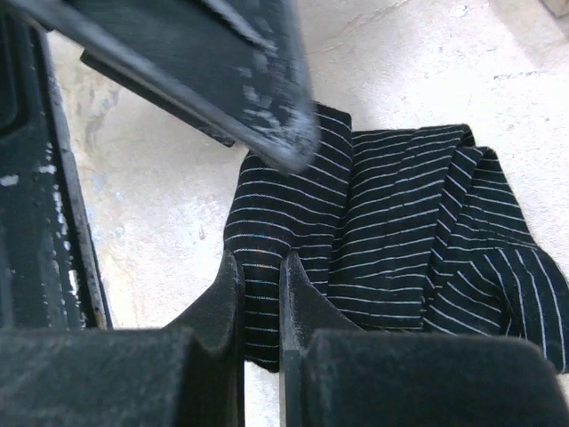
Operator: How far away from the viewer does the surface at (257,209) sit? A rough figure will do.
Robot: About 14 cm from the camera.
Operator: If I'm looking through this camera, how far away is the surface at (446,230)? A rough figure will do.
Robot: Approximately 15 cm.
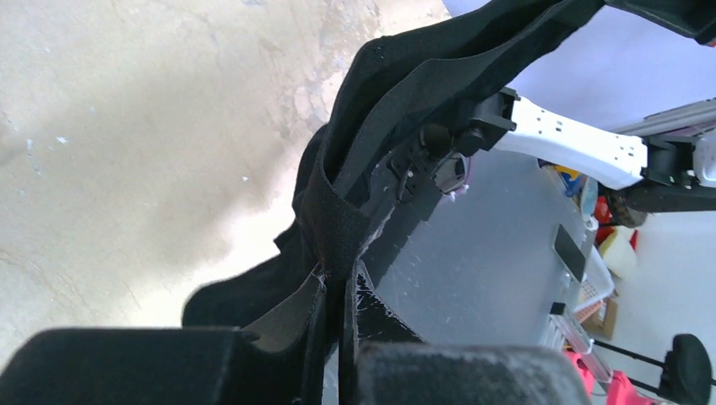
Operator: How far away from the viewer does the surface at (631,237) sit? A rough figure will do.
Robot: About 279 cm from the camera.
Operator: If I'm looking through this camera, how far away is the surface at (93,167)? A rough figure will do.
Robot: Approximately 33 cm.
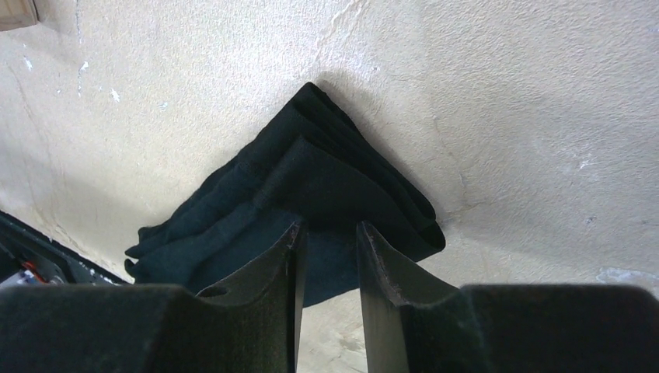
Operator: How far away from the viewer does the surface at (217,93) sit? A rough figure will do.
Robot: About 16 cm from the camera.
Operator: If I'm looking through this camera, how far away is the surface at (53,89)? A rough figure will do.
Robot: Approximately 21 cm.
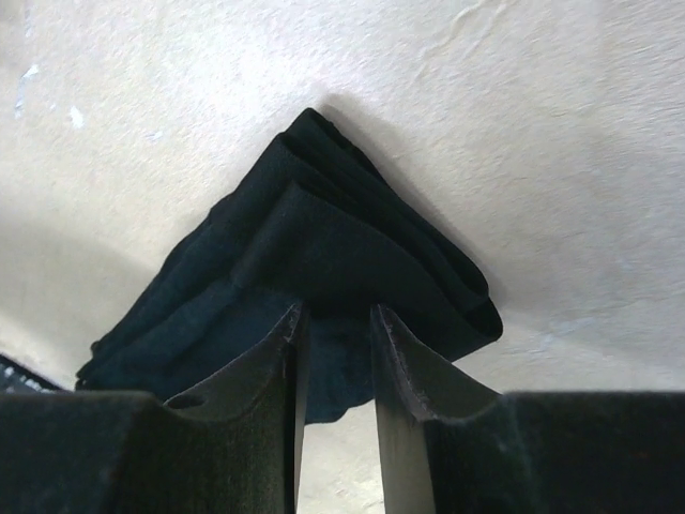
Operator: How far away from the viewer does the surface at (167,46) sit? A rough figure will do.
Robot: About 14 cm from the camera.
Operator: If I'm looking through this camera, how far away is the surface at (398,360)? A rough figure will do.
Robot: Approximately 9 cm.
